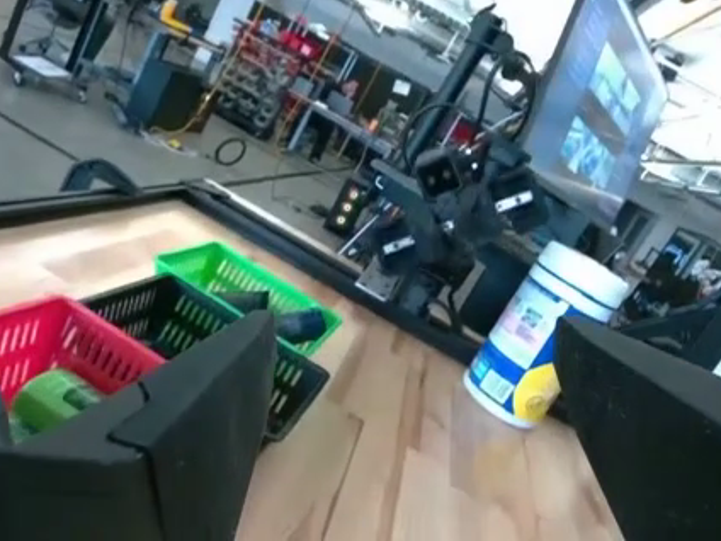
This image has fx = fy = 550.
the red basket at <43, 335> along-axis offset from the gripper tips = 7 inches
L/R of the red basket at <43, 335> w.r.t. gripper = left
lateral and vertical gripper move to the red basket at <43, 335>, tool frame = 8 inches to the left, 4 inches down
